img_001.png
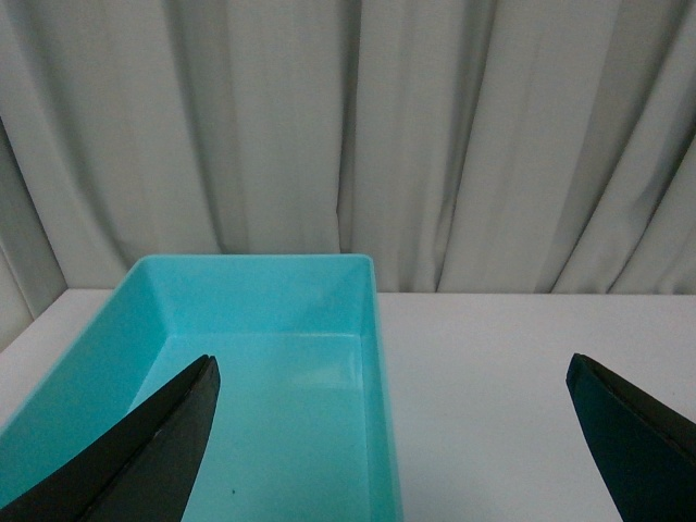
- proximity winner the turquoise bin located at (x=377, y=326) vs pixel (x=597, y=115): turquoise bin located at (x=377, y=326)
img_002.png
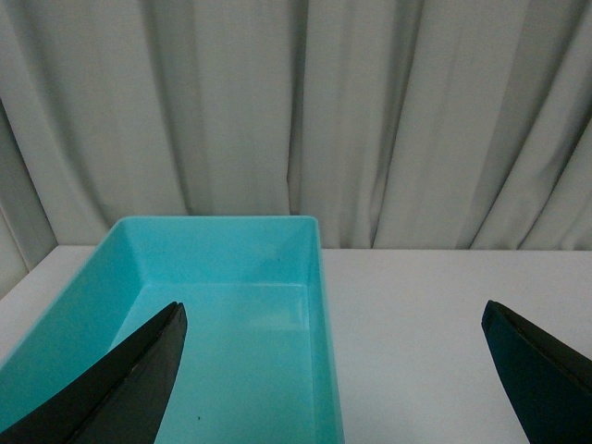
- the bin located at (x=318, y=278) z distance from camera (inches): 14.3
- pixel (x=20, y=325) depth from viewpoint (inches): 17.3
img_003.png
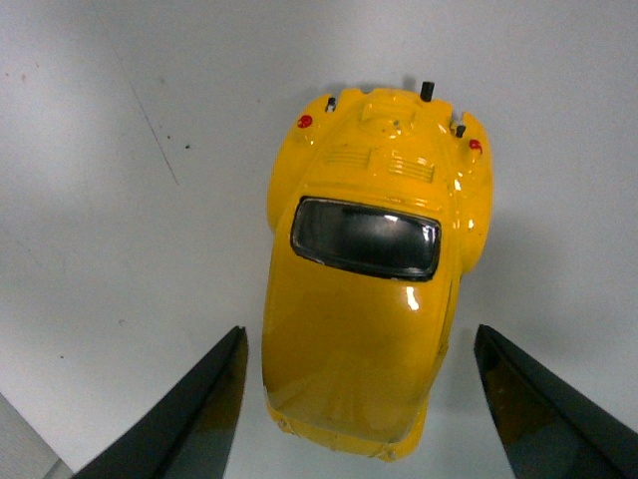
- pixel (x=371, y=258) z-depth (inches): 2.8
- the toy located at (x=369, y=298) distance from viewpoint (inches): 2.8
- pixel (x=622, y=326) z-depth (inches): 4.1
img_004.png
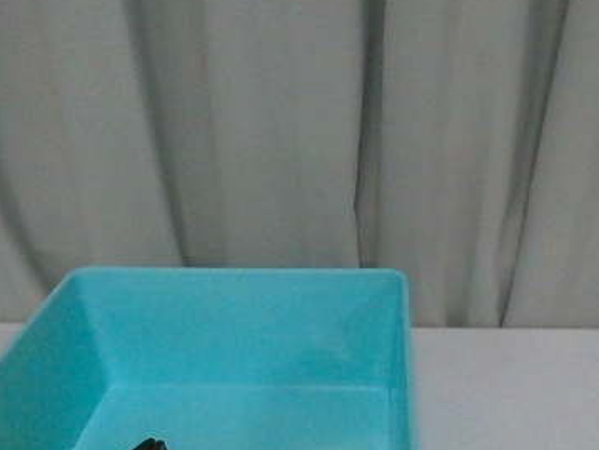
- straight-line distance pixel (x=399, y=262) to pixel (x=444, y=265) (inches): 1.4
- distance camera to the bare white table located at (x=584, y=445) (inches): 16.9
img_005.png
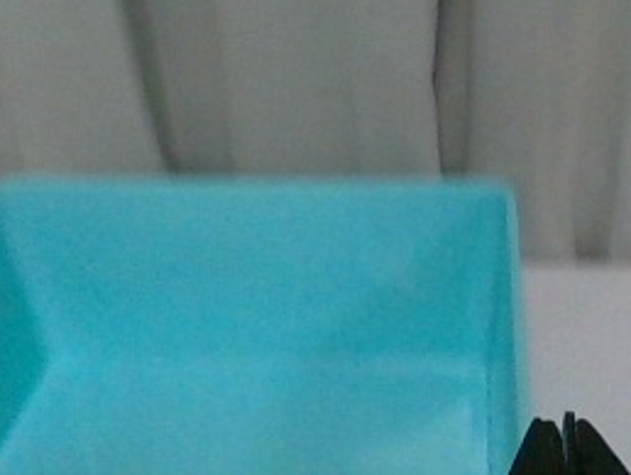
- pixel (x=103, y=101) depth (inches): 20.1
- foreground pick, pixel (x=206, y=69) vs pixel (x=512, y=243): pixel (x=512, y=243)
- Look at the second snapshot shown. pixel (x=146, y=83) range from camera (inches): 16.7
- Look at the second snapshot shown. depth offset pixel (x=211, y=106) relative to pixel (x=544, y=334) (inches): 13.9
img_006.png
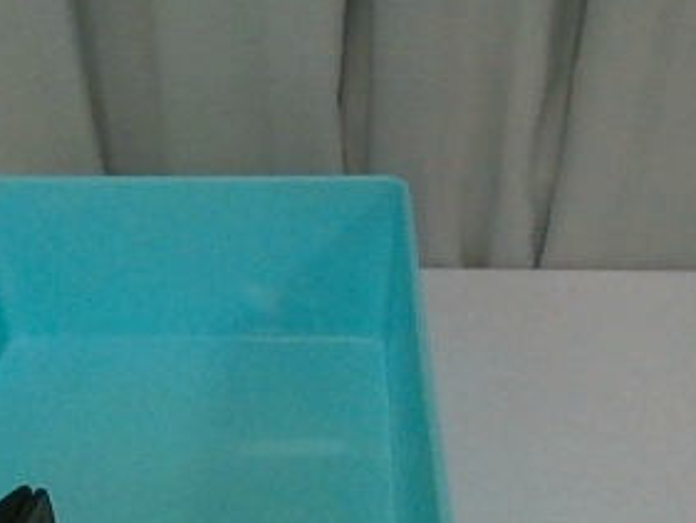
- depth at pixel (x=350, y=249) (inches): 21.8
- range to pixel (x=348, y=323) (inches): 22.7
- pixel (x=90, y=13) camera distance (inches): 21.5
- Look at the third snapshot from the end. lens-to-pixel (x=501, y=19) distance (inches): 16.7
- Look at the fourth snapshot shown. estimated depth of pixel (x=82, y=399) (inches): 18.6
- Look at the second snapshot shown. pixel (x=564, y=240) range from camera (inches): 21.9
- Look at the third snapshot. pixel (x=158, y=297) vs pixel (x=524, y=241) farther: pixel (x=158, y=297)
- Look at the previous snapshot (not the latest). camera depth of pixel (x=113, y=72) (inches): 19.6
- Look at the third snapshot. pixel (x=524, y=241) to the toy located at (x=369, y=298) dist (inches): 2.0
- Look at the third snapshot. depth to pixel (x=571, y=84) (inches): 3.1
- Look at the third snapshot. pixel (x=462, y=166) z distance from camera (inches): 3.1
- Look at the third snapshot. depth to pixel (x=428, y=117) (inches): 3.1
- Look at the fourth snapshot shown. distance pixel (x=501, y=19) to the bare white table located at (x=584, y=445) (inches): 11.4
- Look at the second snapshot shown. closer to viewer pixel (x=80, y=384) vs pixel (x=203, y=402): pixel (x=80, y=384)
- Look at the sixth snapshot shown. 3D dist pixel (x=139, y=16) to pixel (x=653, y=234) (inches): 13.0
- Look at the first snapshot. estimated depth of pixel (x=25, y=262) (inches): 20.0
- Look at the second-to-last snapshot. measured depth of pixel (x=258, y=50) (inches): 19.0
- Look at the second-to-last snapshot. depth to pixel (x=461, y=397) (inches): 18.2
